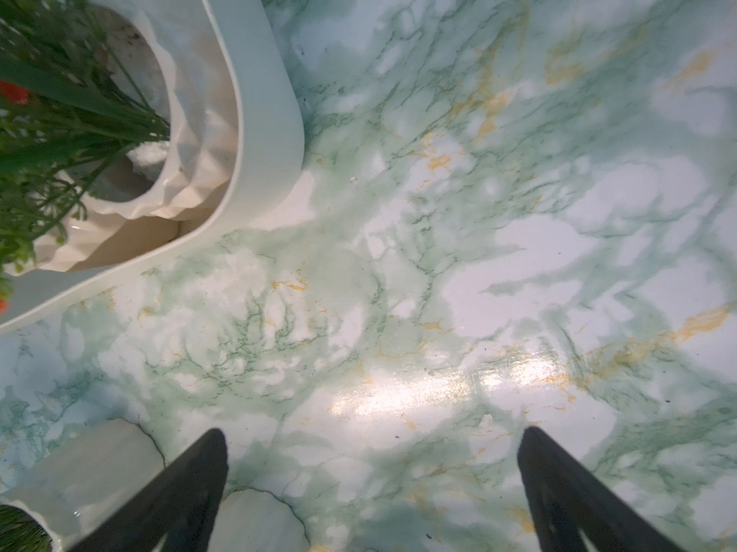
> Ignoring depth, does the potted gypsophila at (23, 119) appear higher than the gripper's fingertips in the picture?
Yes.
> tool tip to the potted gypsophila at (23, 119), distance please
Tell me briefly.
About 143 millimeters from the potted gypsophila at (23, 119).
